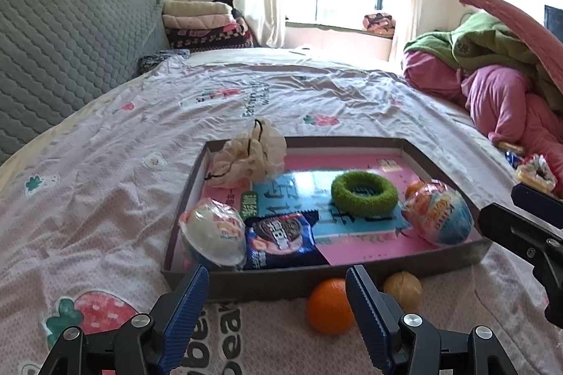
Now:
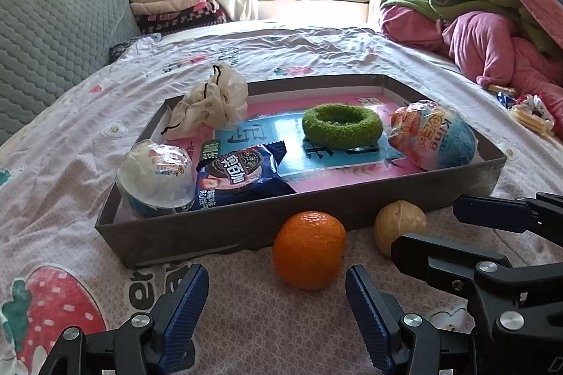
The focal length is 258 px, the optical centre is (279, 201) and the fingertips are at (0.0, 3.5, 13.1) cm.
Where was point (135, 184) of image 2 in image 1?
[201, 243]
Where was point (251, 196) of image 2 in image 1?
[294, 262]
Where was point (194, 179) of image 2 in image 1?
[245, 239]
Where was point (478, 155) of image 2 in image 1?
[474, 229]
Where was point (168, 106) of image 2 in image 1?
[207, 148]
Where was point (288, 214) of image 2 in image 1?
[321, 278]
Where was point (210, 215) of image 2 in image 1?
[264, 275]
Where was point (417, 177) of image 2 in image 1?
[419, 254]
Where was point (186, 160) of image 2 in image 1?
[240, 222]
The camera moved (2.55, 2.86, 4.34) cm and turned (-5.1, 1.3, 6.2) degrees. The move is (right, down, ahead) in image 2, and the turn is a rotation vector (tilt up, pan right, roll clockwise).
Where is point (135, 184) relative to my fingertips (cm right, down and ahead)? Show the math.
In image 1: (201, 243)
Lens distortion: too large to triangulate
Depth by eye ≈ 12.7 cm
Right of the camera ≈ -8.0 cm
Down from the camera ≈ -0.9 cm
Offset = (right, down, depth) − fingertips = (-8.0, -0.9, 12.7) − (0.0, 3.5, 13.1) = (-8.0, -4.4, -0.4) cm
Between the fingers? no
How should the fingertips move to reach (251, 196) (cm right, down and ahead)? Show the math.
In image 1: (294, 262)
Lens distortion: small
Corrected for the turn = (294, 262) rotated by (5.1, -1.3, -6.2) degrees = (293, 237)
Shift in x = 293 − 251 = 42 px
Pixels from centre = 293 − 279 = 14 px
Depth = (focal length × move right − pixels from centre × move ahead) ÷ shift = (258 × 2.55 − 14 × 4.34) ÷ 42 = (657.9 − 60.76) ÷ 42 = 597.14 ÷ 42 = 14.2 cm
Right of the camera = (x − centre x) × depth ÷ focal length = (251 − 279) × 14.2 ÷ 258 = -1.5 cm
Down from the camera = (y − centre y) × depth ÷ focal length = (196 − 201) × 14.2 ÷ 258 = -0.3 cm
Offset = (right, down, depth) − fingertips = (-1.5, -0.3, 14.2) − (0.0, 3.5, 13.1) = (-1.5, -3.8, 1.1) cm
Between the fingers? no
